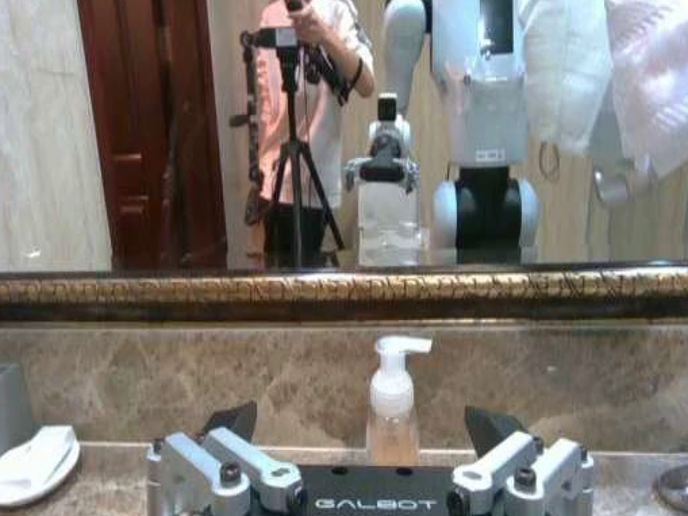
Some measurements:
1. Which one is more in the foreground, the soap pump bottle near [395, 400] or point [211, 373]?
The soap pump bottle near [395, 400] is nearer.
2. Report the depth value at point [30, 124]. A rough figure will do.
It's roughly 0.88 meters from the lens.
3. How far does point [127, 361] sit from the soap pump bottle near [395, 400]? A rough figure will do.
Estimated: 0.33 meters.
4. Is point [462, 138] at less than 2 meters from the camera? Answer yes or no.
Yes
5. Which is the far one, point [321, 100] or point [564, 303]?
I'd go with point [321, 100].
6. I'm wondering how far point [75, 480] is from point [321, 100]. A rough figure will do.
1.20 meters
7. How far back from the lens is point [75, 480]? A rough figure will do.
0.49 meters or so.
